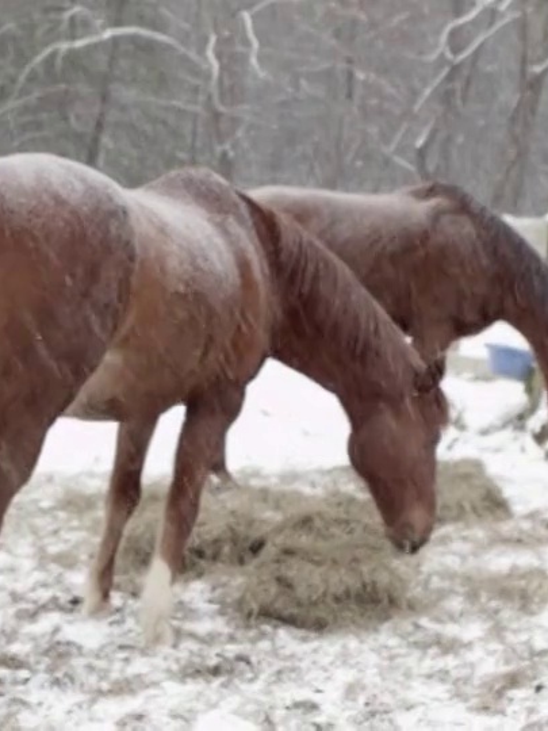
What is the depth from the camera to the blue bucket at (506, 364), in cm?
736.3
